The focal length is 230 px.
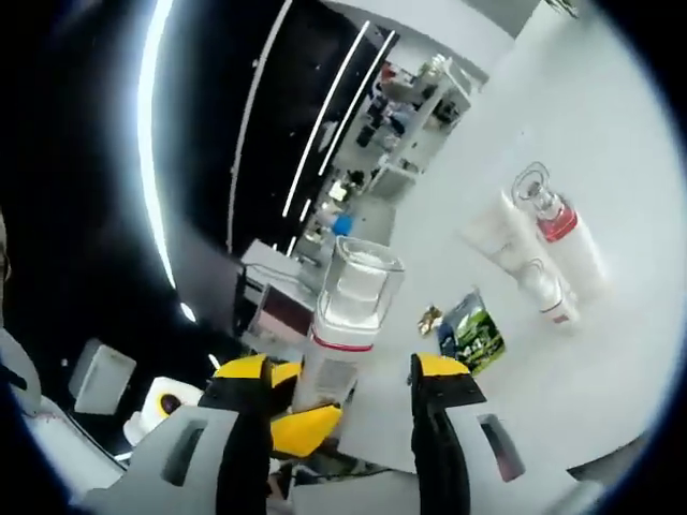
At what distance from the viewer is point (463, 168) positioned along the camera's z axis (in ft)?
2.028

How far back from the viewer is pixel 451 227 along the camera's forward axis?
1.799 feet

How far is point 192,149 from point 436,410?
3.030m

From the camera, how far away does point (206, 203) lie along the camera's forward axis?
9.611 ft

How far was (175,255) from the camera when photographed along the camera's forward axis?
68.6 centimetres

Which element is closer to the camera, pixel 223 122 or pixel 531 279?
pixel 531 279

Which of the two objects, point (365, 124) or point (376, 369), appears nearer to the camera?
point (376, 369)

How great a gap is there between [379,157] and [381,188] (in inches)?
149.04

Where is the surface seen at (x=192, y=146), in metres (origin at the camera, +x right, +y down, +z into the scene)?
(-1.753, -1.334, 2.048)

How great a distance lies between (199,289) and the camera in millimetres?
773

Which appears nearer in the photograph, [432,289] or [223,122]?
[432,289]

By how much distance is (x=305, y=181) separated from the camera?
228.92 inches

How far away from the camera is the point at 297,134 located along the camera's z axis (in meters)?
4.131

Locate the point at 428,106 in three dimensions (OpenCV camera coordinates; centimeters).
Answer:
(101.5, -173.5, 203.3)

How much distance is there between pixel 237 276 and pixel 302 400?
543 millimetres

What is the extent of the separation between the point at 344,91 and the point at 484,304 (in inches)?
226.34

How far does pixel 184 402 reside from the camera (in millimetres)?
129

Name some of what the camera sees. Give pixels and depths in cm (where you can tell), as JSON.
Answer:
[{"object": "white table", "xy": [601, 354]}, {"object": "clear-capped bottle", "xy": [349, 306]}, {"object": "green packet", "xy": [472, 327], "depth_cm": 31.3}]
